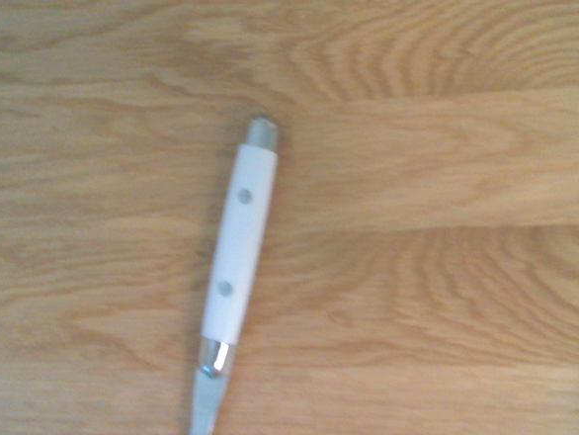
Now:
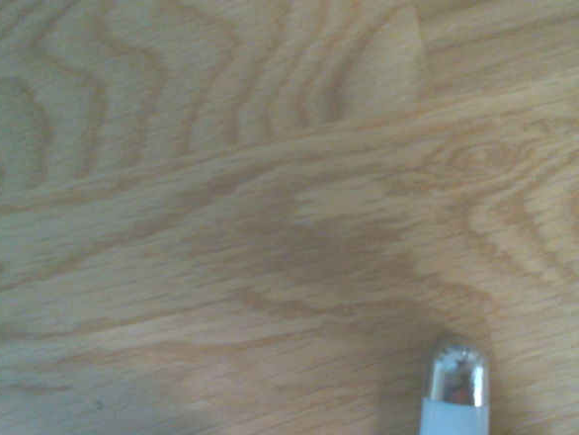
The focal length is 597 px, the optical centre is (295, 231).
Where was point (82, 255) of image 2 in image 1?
[60, 39]
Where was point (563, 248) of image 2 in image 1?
[343, 79]
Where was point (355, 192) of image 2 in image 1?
[226, 26]
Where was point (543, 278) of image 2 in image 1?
[328, 96]
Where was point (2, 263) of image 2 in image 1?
[15, 37]
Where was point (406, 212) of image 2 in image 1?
[254, 43]
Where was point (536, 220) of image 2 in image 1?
[329, 60]
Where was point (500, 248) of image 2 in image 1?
[306, 74]
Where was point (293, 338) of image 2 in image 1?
[175, 109]
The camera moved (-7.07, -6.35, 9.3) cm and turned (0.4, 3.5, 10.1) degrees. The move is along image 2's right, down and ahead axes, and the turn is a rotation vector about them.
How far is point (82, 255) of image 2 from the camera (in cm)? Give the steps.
Match in image 1: (60, 39)
Lens distortion: small
Corrected for the turn = (60, 39) rotated by (-0.4, -3.5, -10.1) degrees = (-13, 87)
Shift in y = 87 - 255 = -168 px
Pixels from centre = 87 - 231 = -144 px
Depth = (focal length × move down - pixels from centre × move ahead) / shift = (597 × (-6.35) - (-144) × 9.3) / (-168) = (-3790.95 - (-1339.2)) / (-168) = -2451.75 / (-168) = 14.6 cm
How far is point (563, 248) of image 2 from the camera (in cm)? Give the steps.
Match in image 1: (343, 79)
Lens distortion: small
Corrected for the turn = (343, 79) rotated by (-0.4, -3.5, -10.1) degrees = (280, 81)
Shift in x = 280 - 563 = -283 px
Pixels from centre = 280 - 295 = -15 px
Depth = (focal length × move right - pixels from centre × move ahead) / shift = (597 × (-7.07) - (-15) × 9.3) / (-283) = (-4220.79 - (-139.5)) / (-283) = -4081.29 / (-283) = 14.4 cm
